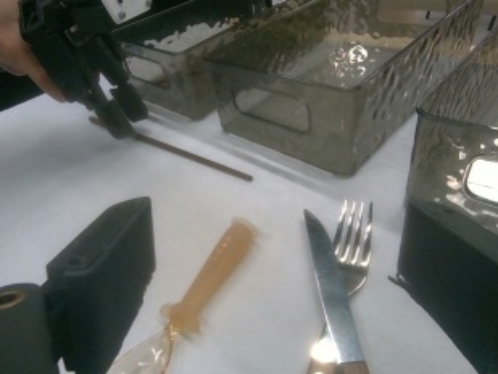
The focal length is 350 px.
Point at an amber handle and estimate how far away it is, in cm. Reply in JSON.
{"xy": [231, 249], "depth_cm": 23.1}
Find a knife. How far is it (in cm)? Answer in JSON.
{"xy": [345, 371], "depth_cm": 16.3}
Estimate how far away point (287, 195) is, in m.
0.276
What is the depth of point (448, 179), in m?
0.207
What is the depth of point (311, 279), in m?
0.216
